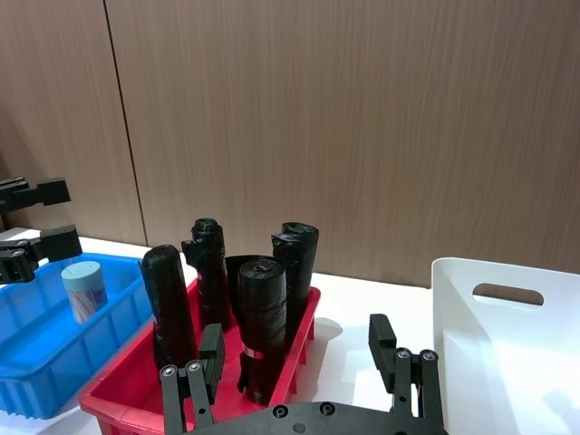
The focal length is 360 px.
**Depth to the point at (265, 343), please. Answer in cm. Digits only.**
35.2

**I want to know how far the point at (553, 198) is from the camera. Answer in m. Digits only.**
0.491

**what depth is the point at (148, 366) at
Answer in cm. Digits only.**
39.3

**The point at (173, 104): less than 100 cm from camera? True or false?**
true

